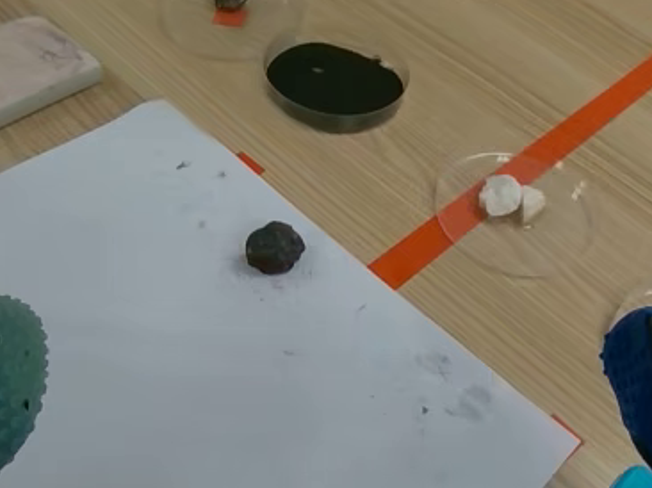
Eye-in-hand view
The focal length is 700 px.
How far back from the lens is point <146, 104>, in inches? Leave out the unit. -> 16.6
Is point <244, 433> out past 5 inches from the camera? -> Yes
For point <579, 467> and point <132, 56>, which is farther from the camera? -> point <132, 56>
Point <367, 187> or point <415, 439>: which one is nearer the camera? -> point <415, 439>
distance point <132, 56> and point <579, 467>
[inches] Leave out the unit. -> 13.7
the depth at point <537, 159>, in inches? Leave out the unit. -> 16.5
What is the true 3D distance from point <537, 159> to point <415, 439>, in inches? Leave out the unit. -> 7.9
